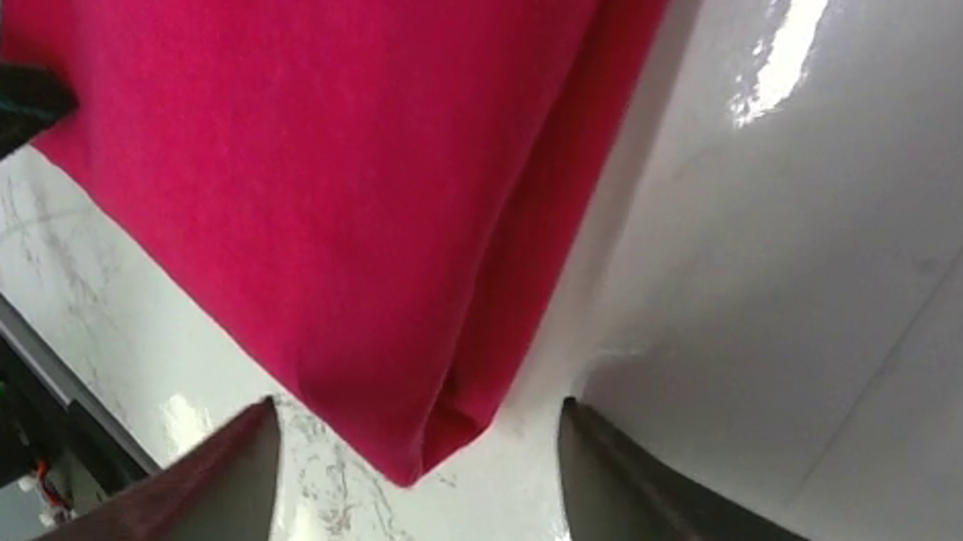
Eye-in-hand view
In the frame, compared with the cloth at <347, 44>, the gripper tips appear lower.
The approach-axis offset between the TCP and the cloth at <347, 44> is 24 mm.
